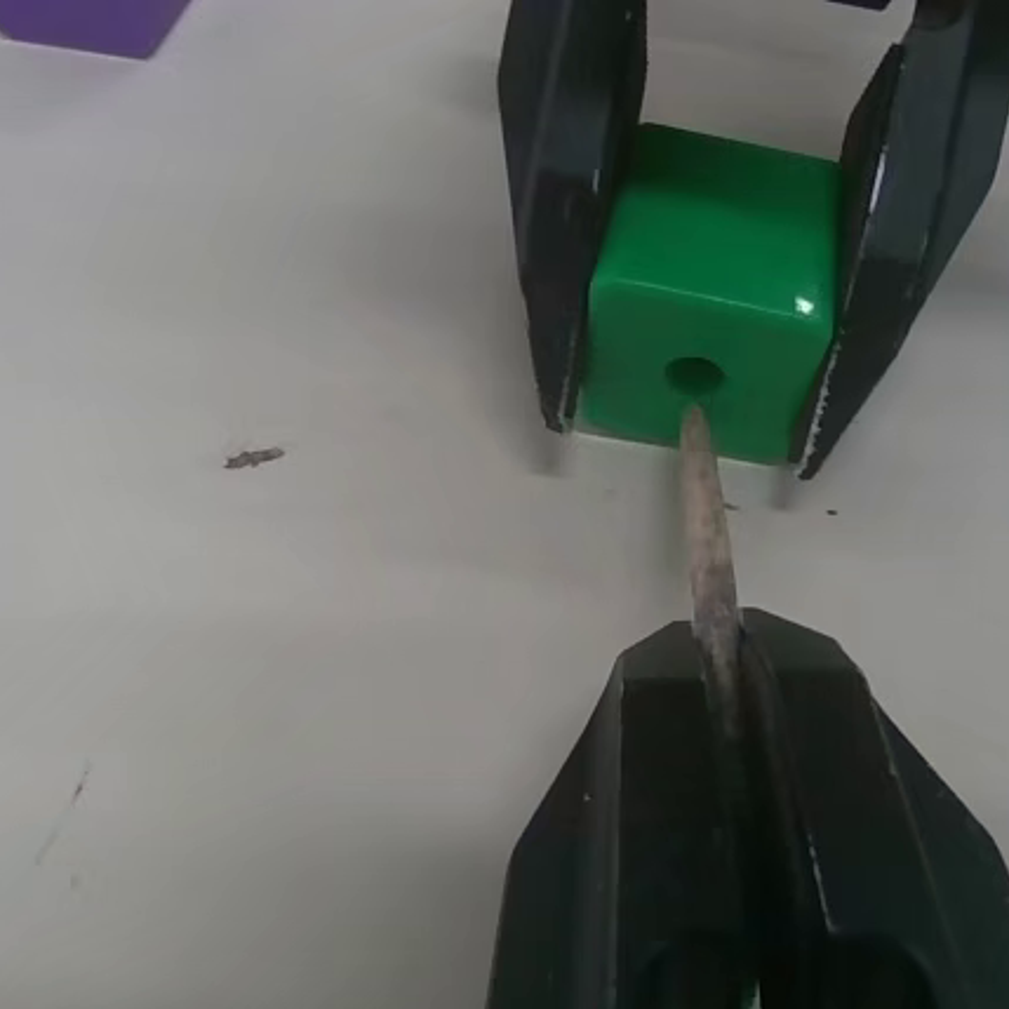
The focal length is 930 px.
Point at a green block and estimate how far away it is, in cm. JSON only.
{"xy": [711, 295], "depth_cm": 10.6}
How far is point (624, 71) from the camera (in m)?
0.11
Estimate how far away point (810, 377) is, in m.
0.11
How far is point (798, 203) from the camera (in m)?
0.12
